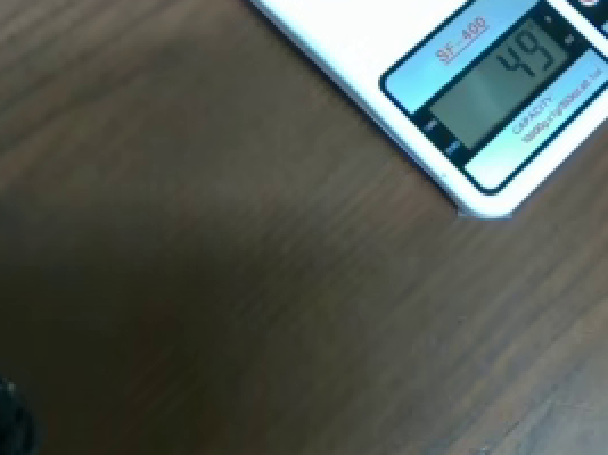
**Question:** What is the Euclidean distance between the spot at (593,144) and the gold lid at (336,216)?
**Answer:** Not in this picture.

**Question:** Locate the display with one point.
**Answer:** (520,67)

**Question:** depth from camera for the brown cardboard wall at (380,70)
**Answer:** No brown cardboard wall in this image.

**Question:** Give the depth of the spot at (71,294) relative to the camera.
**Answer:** Around 255 mm.

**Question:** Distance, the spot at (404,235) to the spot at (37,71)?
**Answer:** Around 150 mm.

